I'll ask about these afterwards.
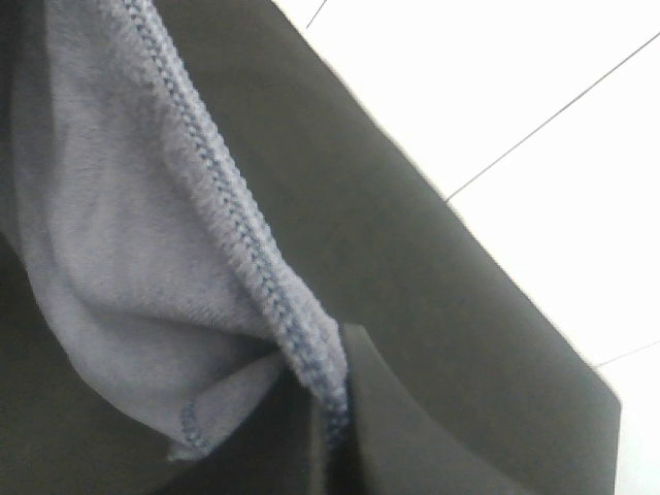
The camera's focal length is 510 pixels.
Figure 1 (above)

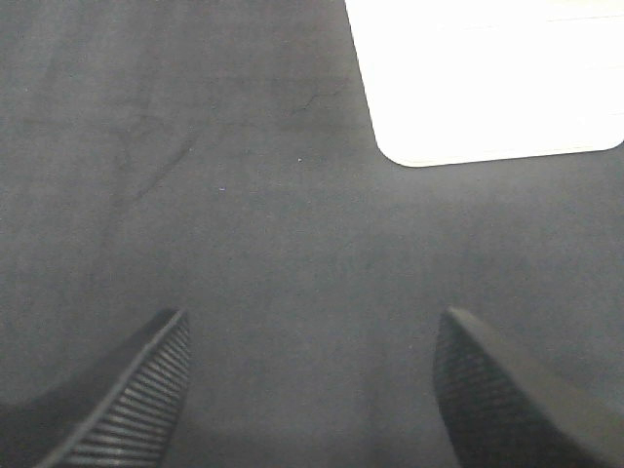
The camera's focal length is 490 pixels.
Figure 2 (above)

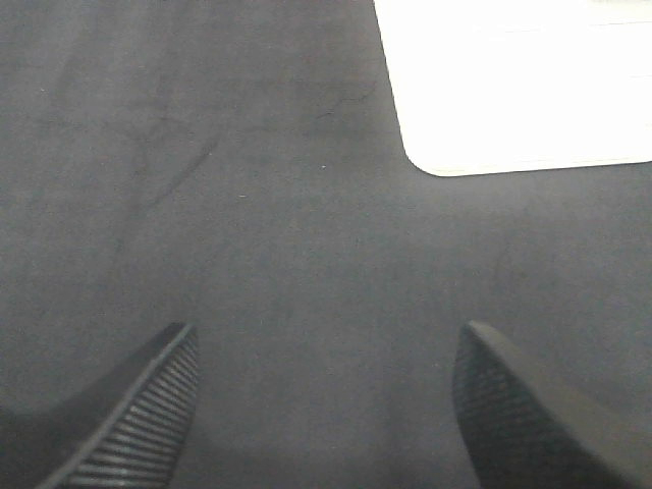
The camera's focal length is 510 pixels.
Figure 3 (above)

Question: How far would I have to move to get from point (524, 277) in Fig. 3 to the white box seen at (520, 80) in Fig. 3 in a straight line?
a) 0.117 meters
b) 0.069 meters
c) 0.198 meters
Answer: c) 0.198 meters

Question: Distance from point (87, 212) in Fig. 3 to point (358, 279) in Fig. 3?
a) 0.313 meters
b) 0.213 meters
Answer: b) 0.213 meters

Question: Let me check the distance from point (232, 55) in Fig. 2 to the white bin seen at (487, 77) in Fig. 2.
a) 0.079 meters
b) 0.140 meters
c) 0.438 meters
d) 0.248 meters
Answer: d) 0.248 meters

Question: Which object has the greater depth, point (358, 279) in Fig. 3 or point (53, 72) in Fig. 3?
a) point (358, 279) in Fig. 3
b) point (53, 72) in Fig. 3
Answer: b) point (53, 72) in Fig. 3

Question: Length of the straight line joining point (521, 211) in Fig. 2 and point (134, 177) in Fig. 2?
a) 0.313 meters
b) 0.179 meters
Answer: a) 0.313 meters

